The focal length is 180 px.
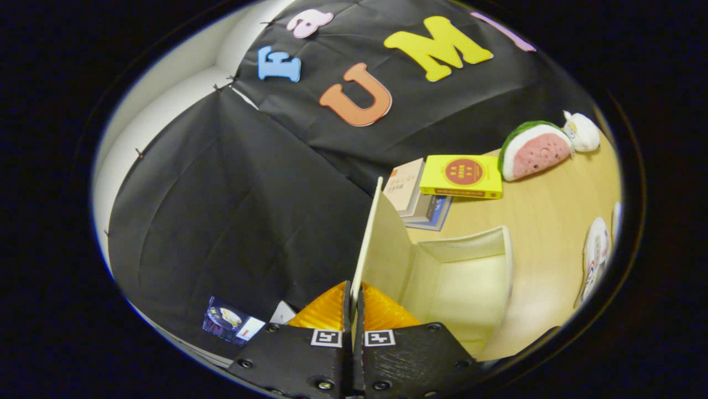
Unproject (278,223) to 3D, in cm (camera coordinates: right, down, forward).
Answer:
(-41.0, 11.9, 83.7)

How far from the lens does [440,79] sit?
0.474m

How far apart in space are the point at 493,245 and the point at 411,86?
27.69 inches

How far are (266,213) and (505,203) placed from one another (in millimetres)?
996

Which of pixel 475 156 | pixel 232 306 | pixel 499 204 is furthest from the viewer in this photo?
pixel 232 306

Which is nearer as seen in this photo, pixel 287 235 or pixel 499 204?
pixel 499 204

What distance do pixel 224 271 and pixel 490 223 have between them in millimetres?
1154

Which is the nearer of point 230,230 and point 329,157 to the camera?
point 230,230

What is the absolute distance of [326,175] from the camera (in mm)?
990

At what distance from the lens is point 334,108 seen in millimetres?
757

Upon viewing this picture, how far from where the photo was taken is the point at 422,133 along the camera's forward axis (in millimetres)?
722

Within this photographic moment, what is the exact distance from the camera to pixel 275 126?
32.94 inches

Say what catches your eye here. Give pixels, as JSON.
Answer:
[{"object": "storage box", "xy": [469, 277]}]

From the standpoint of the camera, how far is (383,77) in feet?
1.827

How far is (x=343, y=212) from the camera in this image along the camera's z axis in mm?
1031

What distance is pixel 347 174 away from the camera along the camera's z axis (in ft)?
3.473

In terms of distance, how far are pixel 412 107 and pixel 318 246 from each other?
0.921m

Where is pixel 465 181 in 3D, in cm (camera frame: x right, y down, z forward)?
(33.6, -7.6, 48.9)
